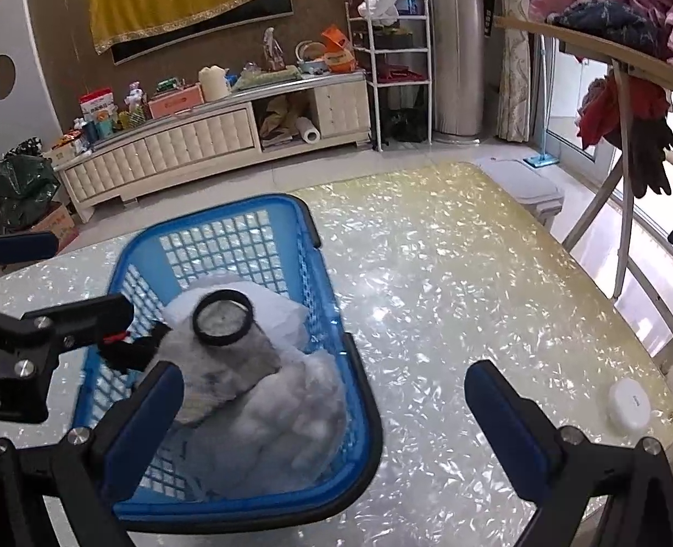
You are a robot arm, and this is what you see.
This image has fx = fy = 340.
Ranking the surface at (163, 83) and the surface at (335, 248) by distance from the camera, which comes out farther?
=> Looks like the surface at (163, 83).
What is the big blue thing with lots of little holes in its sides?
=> A plastic basket
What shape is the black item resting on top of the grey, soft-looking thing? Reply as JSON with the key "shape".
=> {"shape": "ring"}
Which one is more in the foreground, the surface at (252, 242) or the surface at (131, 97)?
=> Looks like the surface at (252, 242).
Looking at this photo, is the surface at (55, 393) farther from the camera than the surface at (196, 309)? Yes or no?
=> Yes
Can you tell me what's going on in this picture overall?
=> A blue plastic basket holding white and grey soft items sits on a shiny, pearly-patterned tabletop, with black gripper parts at the edges of the view. Behind it is a room with a long, low cabinet covered in assorted items and a white shelf rack. Clothes are piled on and hanging from a stand on the right, near a bright glass door.
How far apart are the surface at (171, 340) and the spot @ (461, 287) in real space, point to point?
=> Close to 30 cm.
